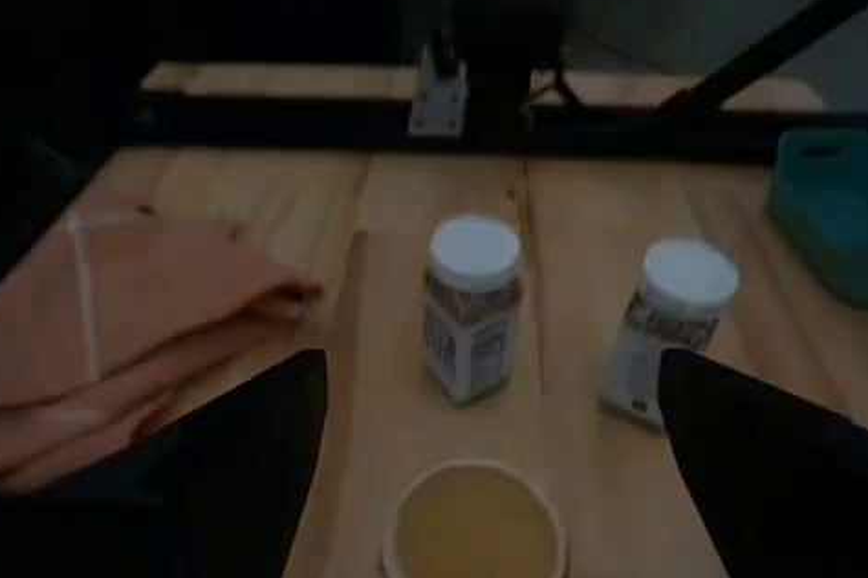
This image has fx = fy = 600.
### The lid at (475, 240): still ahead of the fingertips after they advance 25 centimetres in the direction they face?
Nope.

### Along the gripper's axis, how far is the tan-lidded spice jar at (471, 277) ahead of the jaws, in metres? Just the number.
0.175

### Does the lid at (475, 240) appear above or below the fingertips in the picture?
Above.

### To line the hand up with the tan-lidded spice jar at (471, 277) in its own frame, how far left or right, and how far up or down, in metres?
right 0.002, down 0.044

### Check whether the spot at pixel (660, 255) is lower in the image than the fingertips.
Nope.

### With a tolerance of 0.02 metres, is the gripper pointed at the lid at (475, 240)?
Nope.

